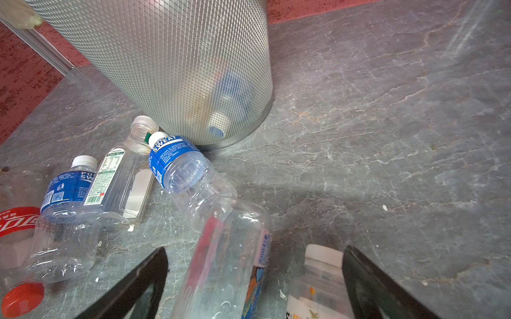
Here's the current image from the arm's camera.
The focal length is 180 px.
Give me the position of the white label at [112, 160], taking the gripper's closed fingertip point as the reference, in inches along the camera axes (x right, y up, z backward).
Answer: -7.5, 1.7, -6.0
